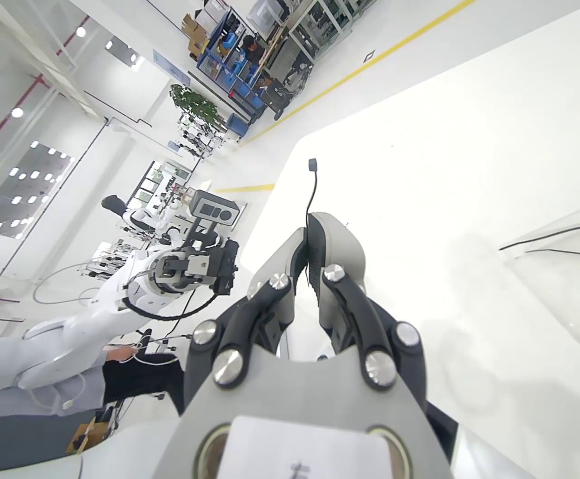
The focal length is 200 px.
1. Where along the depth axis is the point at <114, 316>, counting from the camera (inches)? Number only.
14
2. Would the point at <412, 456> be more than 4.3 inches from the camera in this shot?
no
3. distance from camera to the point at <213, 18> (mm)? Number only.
3737
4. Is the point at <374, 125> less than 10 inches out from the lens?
no
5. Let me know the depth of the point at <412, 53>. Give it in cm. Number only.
172
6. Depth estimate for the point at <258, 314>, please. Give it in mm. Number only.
72
